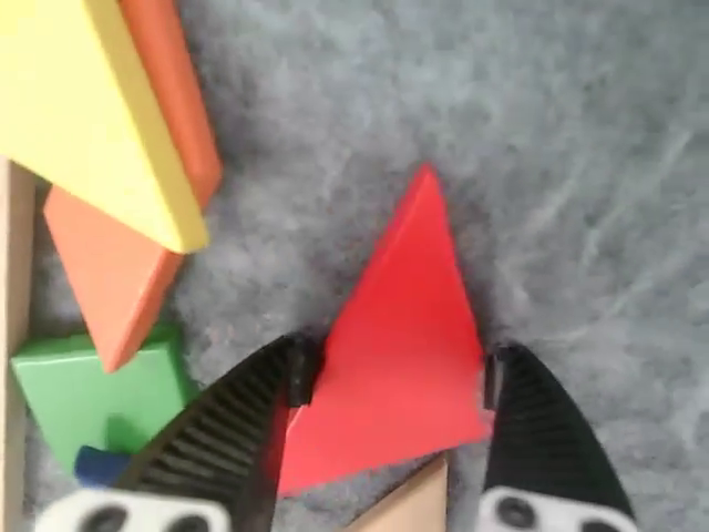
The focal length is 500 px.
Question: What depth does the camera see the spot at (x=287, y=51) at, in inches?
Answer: ~3.6 in.

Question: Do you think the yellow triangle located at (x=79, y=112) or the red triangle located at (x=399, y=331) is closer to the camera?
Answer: The yellow triangle.

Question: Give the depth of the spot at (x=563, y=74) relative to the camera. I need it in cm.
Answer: ~9.2 cm.

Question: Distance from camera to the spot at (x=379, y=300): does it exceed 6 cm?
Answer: Yes.

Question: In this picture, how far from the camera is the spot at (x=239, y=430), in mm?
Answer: ~89 mm.

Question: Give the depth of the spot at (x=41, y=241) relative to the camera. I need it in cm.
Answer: ~11.0 cm.

